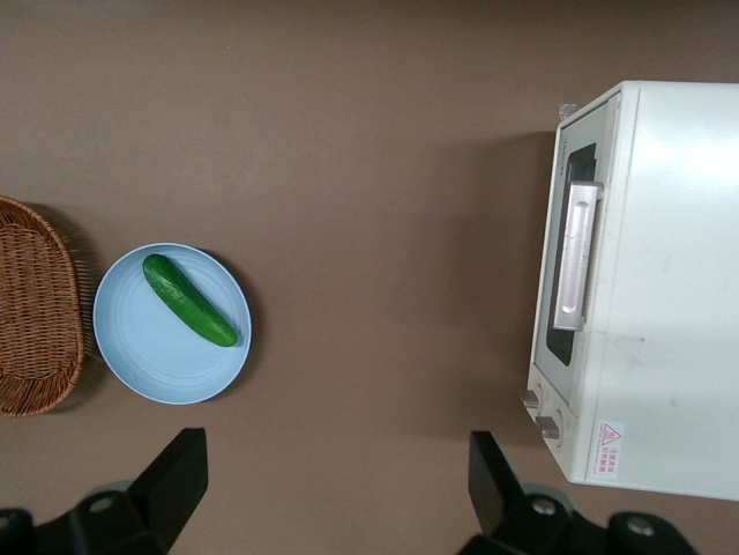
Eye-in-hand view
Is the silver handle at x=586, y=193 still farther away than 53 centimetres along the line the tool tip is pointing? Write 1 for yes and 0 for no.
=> 0
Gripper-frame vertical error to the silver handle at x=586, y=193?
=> up 9.7 centimetres
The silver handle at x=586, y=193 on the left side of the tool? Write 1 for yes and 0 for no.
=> 0
